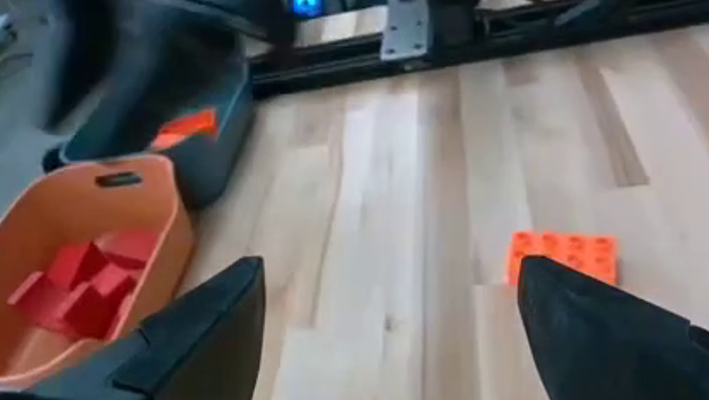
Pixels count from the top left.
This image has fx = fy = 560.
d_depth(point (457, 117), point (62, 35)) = 25 centimeters
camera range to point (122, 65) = 25 centimeters
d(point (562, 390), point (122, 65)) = 23 centimeters
